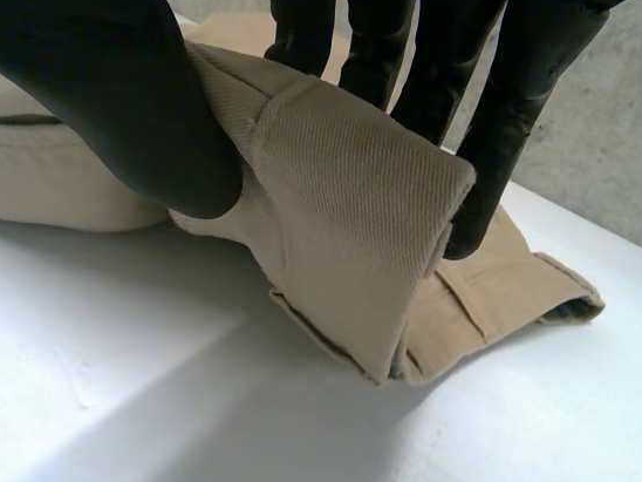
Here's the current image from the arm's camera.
Of the spot at [192, 466] and the spot at [543, 438], the one with the larger depth is the spot at [543, 438].
The distance from the spot at [608, 299] to the spot at [599, 189] is 27.1 centimetres.
The distance from the camera to the spot at [599, 189] exceeds that to the spot at [73, 373] by 44.2 centimetres.
The distance between the camera and the spot at [633, 27] comes out to 54.0 centimetres.
The range from the camera to the spot at [608, 299] is 39.0 centimetres.
The actual distance between the spot at [312, 430] and the spot at [543, 438] is close to 11.8 centimetres.
Relative to the camera, the spot at [312, 430] sits at a depth of 17.6 centimetres.
